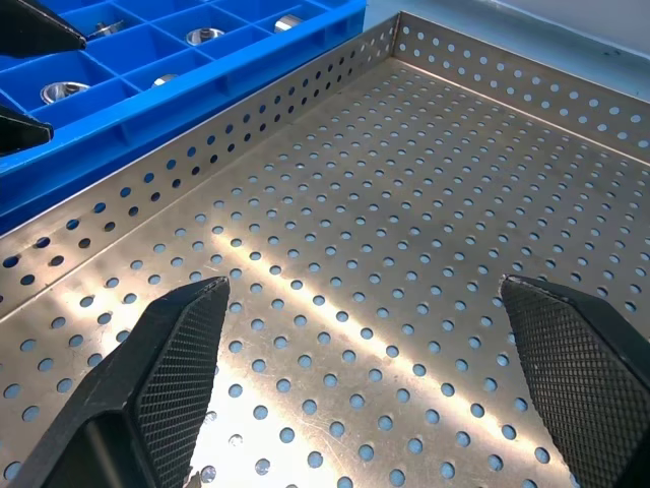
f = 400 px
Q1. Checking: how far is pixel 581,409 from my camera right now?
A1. Looks like 0.070 metres.

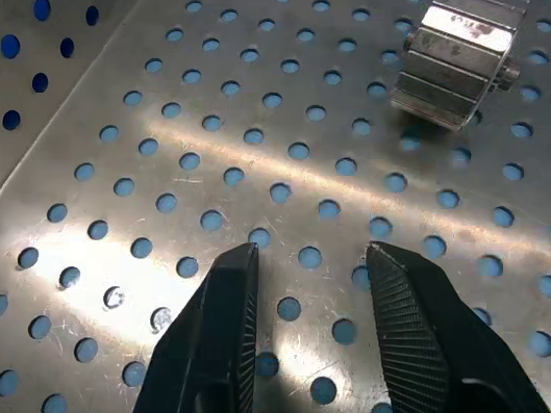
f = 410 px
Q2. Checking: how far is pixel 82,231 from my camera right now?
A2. Looks like 0.117 metres.

